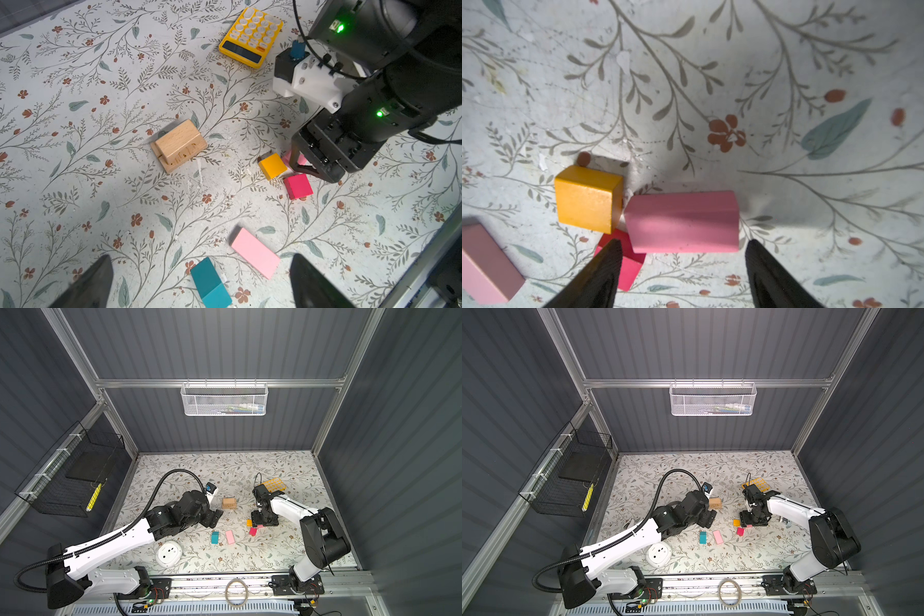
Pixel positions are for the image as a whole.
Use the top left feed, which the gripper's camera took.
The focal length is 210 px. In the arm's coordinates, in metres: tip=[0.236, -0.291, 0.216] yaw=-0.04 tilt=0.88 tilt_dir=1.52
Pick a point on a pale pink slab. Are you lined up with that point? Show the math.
Pale pink slab: at (254, 257)
Where the gripper would land if lowered vertically: (197, 253)
Gap right in the picture ~ 0.074 m
Gap up in the picture ~ -0.005 m
Picture right, in the arm's axes = (cos(yaw), sin(yaw)) = (cos(-0.04), sin(-0.04)) = (0.999, -0.040)
Picture up, in the arm's axes = (-sin(yaw), cos(yaw)) = (0.040, 0.999)
Move = gap right * picture right + gap up * picture up = 0.074 * (0.999, -0.040) + (-0.005) * (0.040, 0.999) = (0.074, -0.008) m
New position = tip + move = (0.236, -0.291) + (0.074, -0.008) = (0.310, -0.299) m
Distance to move = sqrt(0.074**2 + (-0.008)**2) = 0.074 m
Lined up (within 0.02 m)? 0.074 >= 0.02, so no
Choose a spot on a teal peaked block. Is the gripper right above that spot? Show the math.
Teal peaked block: at (210, 286)
Where the gripper would land if lowered vertically: (197, 253)
Gap right in the picture ~ 0.015 m
Gap up in the picture ~ -0.033 m
Picture right, in the arm's axes = (cos(yaw), sin(yaw)) = (cos(-0.04), sin(-0.04)) = (0.999, -0.040)
Picture up, in the arm's axes = (-sin(yaw), cos(yaw)) = (0.040, 0.999)
Move = gap right * picture right + gap up * picture up = 0.015 * (0.999, -0.040) + (-0.033) * (0.040, 0.999) = (0.014, -0.034) m
New position = tip + move = (0.236, -0.291) + (0.014, -0.034) = (0.250, -0.325) m
Distance to move = sqrt(0.014**2 + (-0.034)**2) = 0.037 m
Lined up (within 0.02 m)? 0.037 >= 0.02, so no
